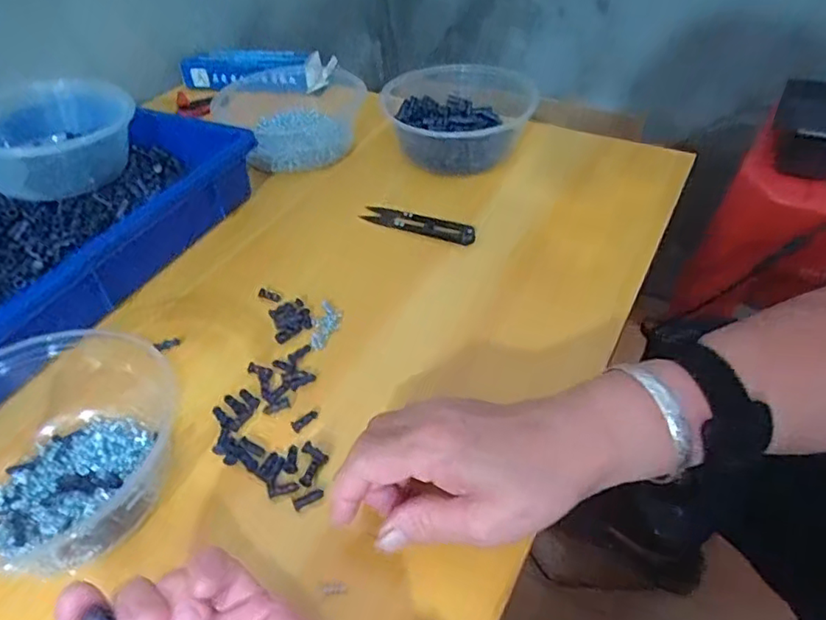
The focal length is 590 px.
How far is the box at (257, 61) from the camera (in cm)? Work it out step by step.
Edge pixels: (181, 70), (334, 70)
Real span ≈ 18.0 cm
Span in pixels = 334 - 181 = 153 px
Depth = focal length · real span / span in pixels = 590 · 18.0 / 153 = 69.4 cm
